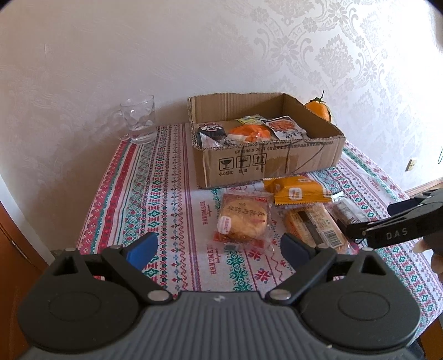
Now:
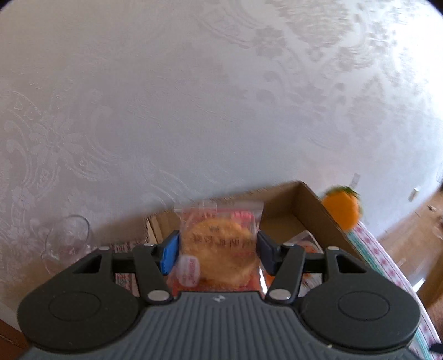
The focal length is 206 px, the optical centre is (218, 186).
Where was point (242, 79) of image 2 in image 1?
[246, 32]
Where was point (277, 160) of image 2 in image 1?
[269, 79]
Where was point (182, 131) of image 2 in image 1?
[215, 53]
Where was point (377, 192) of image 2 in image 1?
[361, 135]
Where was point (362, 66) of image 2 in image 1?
[324, 29]
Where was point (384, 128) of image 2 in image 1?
[353, 76]
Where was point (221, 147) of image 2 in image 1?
[235, 65]
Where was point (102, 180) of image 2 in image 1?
[166, 76]
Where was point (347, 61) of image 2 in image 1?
[312, 26]
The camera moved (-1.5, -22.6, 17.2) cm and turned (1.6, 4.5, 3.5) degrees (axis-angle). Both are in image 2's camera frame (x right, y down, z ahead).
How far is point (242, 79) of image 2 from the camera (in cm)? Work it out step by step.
Same point in image 1: (246, 32)
Lens distortion: too large to triangulate
Depth by eye ~ 21.9 cm
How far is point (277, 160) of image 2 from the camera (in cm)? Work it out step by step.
Same point in image 1: (269, 79)
Lens distortion: too large to triangulate
Depth by eye ~ 30.5 cm
